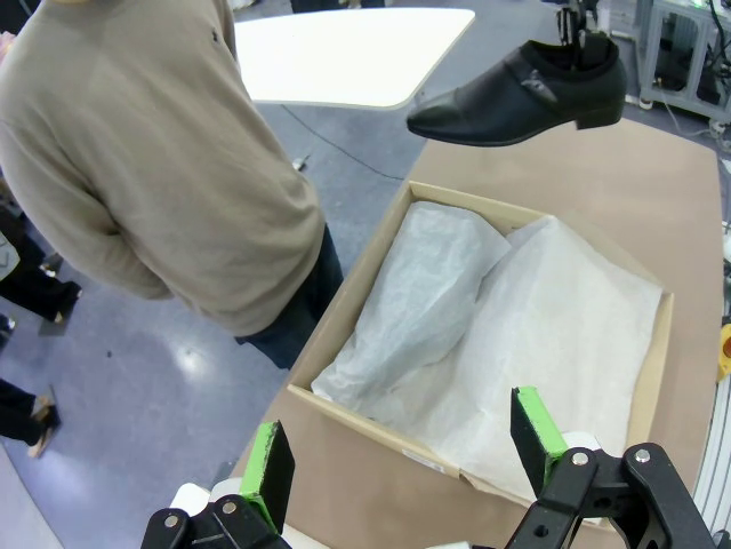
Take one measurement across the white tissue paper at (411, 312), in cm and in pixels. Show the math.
Real span ≈ 13.5 cm
Opposite edges: (371, 290), (458, 338)
Span in pixels = √((458 − 371)² + (338 − 290)²) = 99 px
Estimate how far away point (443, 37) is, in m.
1.004
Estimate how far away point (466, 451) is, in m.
0.375
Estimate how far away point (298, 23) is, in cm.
129.7
